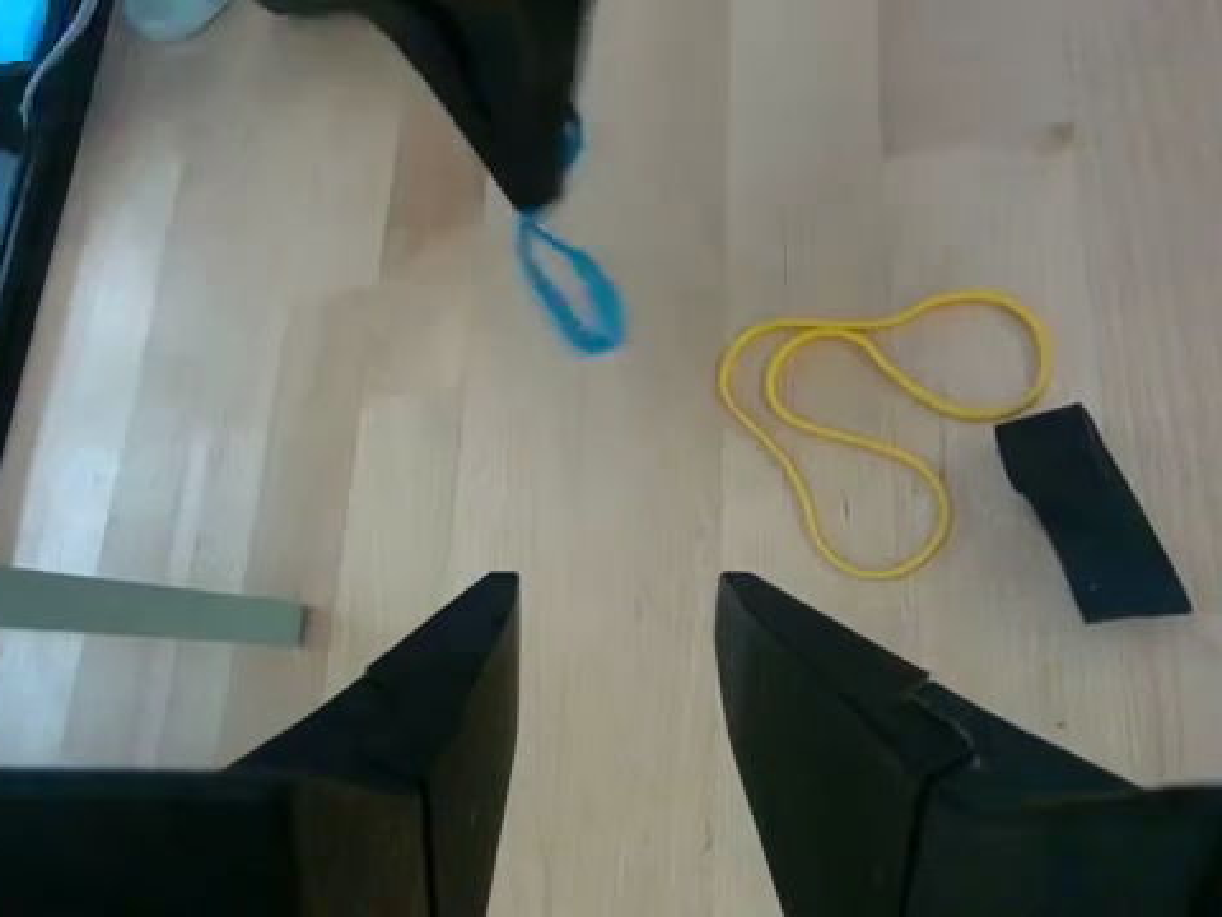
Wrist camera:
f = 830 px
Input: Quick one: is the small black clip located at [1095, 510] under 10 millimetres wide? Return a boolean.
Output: false
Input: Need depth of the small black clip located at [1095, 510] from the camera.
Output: roughly 0.179 metres
